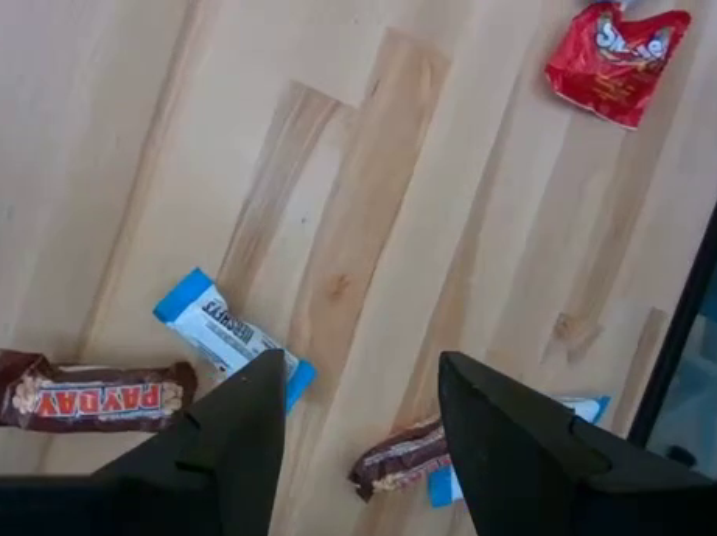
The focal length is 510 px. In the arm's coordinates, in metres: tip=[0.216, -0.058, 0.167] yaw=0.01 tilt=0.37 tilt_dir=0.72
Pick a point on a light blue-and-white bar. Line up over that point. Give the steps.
Light blue-and-white bar: pixel (234, 333)
Going straight down, the gripper lands at: (248, 286)
Error right in the image ≈ -0.010 m
Error up in the image ≈ -0.022 m
Image right, in the arm's axes = (cos(yaw), sin(yaw)) = (cos(0.01), sin(0.01)) = (1.000, 0.010)
Image up, in the arm's axes = (-sin(yaw), cos(yaw)) = (-0.010, 1.000)
Move = error right * image right + error up * image up = -0.010 * (1.000, 0.010) + (-0.022) * (-0.010, 1.000) = (-0.010, -0.022) m
Target = tip + move = (0.216, -0.058) + (-0.010, -0.022) = (0.206, -0.080) m
Length of the move = sqrt((-0.010)^2 + (-0.022)^2) = 0.024 m
Already lined up (within 0.02 m)? 0.024 >= 0.02, so no
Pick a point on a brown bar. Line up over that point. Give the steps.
Brown bar: pixel (89, 390)
Going straight down, the gripper lands at: (248, 286)
Error right in the image ≈ -0.080 m
Error up in the image ≈ -0.045 m
Image right, in the arm's axes = (cos(yaw), sin(yaw)) = (cos(0.01), sin(0.01)) = (1.000, 0.010)
Image up, in the arm's axes = (-sin(yaw), cos(yaw)) = (-0.010, 1.000)
Move = error right * image right + error up * image up = -0.080 * (1.000, 0.010) + (-0.045) * (-0.010, 1.000) = (-0.080, -0.046) m
Target = tip + move = (0.216, -0.058) + (-0.080, -0.046) = (0.136, -0.104) m
Length of the move = sqrt((-0.080)^2 + (-0.046)^2) = 0.092 m
Already lined up (within 0.02 m)? 0.092 >= 0.02, so no
